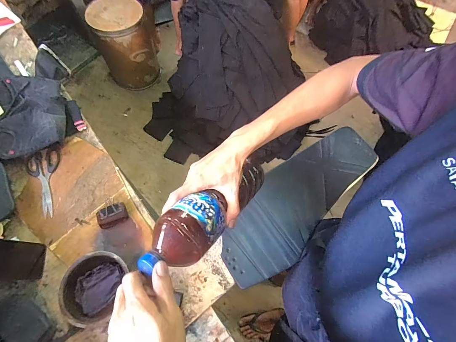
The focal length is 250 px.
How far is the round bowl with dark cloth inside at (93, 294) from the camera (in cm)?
53.9
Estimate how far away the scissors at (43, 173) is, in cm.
65.2
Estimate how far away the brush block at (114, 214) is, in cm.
61.2
